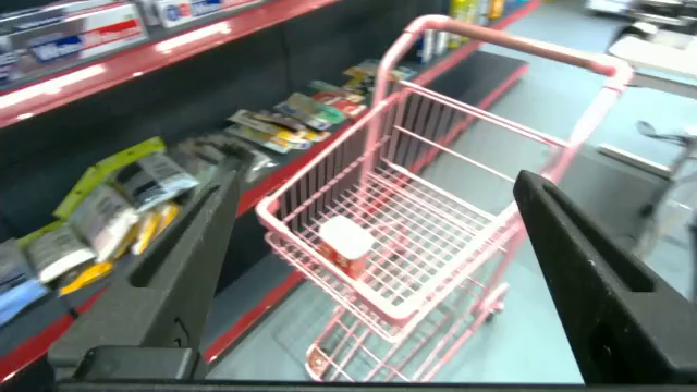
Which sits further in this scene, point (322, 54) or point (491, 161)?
point (491, 161)

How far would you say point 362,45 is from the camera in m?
1.415

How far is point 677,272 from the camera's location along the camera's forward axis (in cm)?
128.8

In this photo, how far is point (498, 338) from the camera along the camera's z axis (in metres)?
1.150

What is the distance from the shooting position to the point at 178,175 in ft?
2.812

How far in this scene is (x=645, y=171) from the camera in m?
1.598

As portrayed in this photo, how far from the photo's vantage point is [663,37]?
97.7 centimetres

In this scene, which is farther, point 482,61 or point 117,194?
point 482,61

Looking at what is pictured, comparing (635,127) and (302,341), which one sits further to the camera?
(635,127)

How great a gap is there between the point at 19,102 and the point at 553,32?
10.862 feet

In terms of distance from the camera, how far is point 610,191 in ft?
5.080

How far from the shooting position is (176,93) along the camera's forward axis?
3.150ft

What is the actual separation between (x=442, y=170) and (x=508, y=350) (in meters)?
0.864

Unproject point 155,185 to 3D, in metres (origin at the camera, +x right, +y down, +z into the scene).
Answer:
(-0.440, -0.031, 0.836)

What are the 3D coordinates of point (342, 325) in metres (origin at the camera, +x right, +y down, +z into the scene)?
(-0.001, 0.405, 1.142)

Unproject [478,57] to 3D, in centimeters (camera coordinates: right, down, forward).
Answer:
(76.0, -79.2, 197.0)

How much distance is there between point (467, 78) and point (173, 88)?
57.26 inches

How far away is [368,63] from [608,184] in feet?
3.935

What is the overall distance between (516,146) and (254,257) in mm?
1417

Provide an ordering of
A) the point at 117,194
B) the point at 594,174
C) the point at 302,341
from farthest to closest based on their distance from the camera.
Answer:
the point at 594,174
the point at 302,341
the point at 117,194

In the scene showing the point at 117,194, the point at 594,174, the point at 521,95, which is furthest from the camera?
the point at 521,95

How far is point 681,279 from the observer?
4.167ft

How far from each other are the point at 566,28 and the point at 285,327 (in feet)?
10.168
